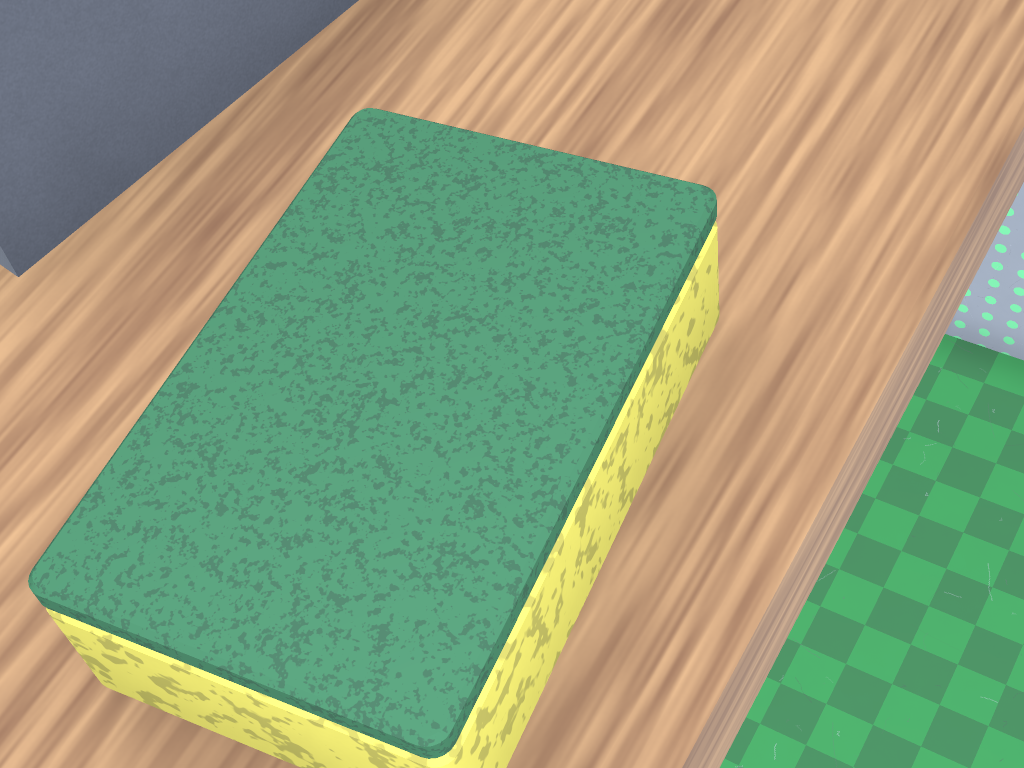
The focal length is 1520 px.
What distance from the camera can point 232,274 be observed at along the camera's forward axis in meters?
0.307

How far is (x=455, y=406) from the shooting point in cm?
23.7

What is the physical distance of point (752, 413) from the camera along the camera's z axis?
10.67 inches

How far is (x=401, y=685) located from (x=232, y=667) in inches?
0.98

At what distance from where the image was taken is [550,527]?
223 mm

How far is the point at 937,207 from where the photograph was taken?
29.5 centimetres

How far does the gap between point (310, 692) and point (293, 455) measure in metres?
0.041

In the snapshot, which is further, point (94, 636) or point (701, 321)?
point (701, 321)

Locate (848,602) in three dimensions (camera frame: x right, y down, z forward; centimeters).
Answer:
(27.5, 17.9, 124.2)

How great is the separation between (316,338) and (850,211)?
0.113m

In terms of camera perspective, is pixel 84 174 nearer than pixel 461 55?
Yes

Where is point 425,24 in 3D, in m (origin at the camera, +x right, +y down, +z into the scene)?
(-0.020, -0.082, 0.347)

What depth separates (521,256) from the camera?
0.836 feet

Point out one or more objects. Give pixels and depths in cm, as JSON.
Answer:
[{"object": "sponge", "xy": [395, 451], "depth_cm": 23.4}]

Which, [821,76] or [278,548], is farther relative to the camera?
[821,76]

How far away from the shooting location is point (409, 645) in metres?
0.213

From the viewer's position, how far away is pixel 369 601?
8.59 inches

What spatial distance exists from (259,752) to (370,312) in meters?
0.073
